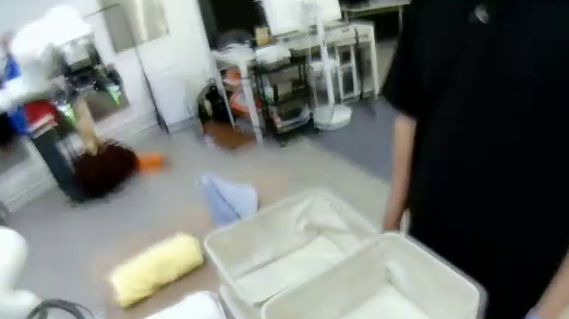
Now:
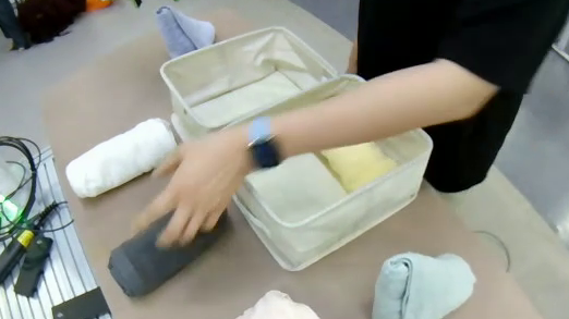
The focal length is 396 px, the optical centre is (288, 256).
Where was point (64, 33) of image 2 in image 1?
[117, 189]
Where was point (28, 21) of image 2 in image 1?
[83, 177]
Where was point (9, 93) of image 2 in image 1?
[67, 248]
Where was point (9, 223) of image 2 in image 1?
out of view
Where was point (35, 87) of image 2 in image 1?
[93, 245]
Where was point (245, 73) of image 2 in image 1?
[289, 240]
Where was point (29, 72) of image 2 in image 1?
[87, 230]
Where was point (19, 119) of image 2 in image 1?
[77, 275]
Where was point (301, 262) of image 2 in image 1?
out of view
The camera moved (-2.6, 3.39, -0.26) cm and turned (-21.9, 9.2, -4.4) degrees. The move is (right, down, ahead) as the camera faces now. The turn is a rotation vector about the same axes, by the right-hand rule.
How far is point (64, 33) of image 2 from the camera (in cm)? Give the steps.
In image 1: (117, 189)
Lens distortion: too large to triangulate
Depth ≈ 253.0 cm
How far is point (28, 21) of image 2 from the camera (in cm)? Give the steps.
In image 1: (83, 177)
Lens distortion: too large to triangulate
Depth ≈ 239.1 cm
